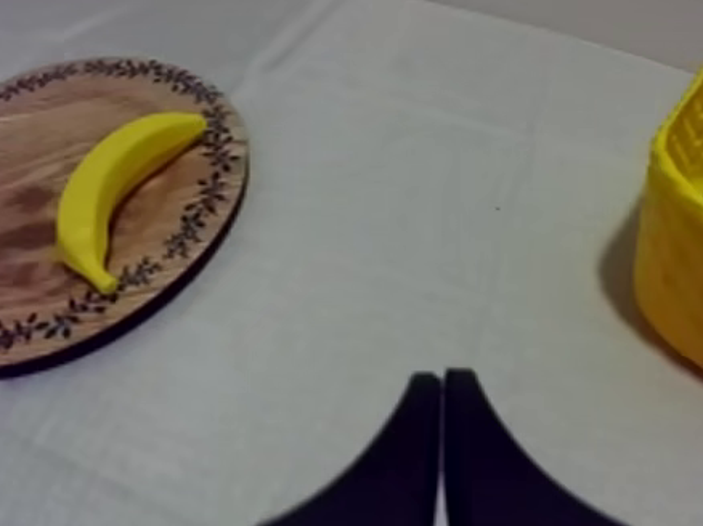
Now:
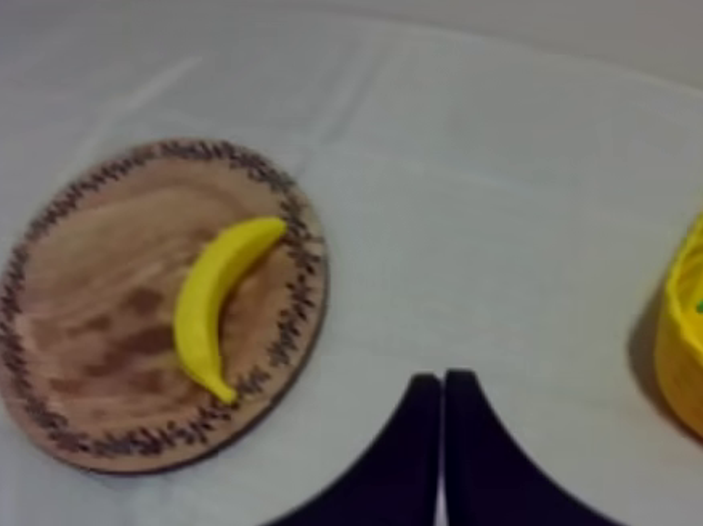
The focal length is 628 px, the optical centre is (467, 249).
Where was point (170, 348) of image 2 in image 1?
[52, 242]
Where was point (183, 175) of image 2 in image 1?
[103, 88]
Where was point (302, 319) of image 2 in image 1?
[210, 212]
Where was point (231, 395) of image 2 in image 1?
[111, 283]
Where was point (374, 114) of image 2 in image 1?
[314, 51]
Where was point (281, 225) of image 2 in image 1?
[199, 125]
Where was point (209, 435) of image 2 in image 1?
[74, 329]
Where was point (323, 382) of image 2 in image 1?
[226, 283]
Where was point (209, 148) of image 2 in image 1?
[135, 65]
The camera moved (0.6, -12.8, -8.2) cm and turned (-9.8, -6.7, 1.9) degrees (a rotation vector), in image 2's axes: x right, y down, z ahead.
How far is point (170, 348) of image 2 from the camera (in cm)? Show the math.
Match in image 1: (52, 242)
Lens distortion: too large to triangulate
Depth by eye ≈ 42.5 cm
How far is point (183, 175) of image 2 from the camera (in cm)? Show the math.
Match in image 1: (103, 88)
Lens distortion: too large to triangulate
Depth by eye ≈ 51.2 cm
